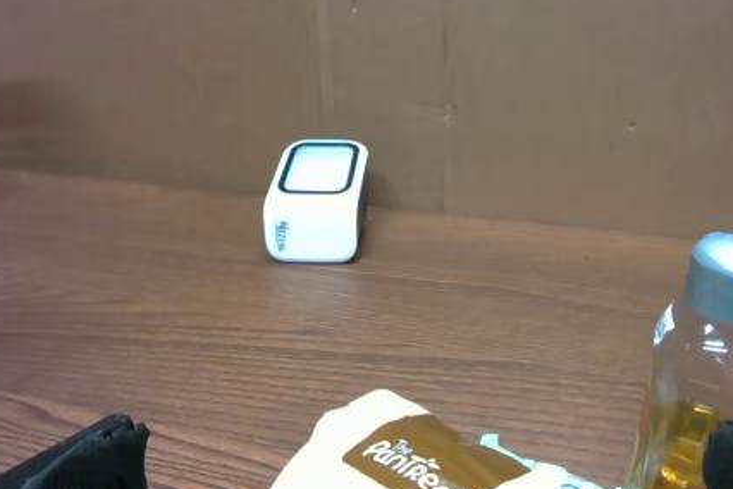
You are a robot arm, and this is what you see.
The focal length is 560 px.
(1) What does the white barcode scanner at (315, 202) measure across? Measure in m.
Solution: It measures about 0.094m.
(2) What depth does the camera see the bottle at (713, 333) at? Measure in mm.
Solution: That's 209mm.
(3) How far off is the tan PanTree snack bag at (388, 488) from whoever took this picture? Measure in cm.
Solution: Around 24.1cm.
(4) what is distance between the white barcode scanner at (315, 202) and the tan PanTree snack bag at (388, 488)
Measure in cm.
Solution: My estimate is 33.0cm.
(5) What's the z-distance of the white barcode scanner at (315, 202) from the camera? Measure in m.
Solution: About 0.523m.
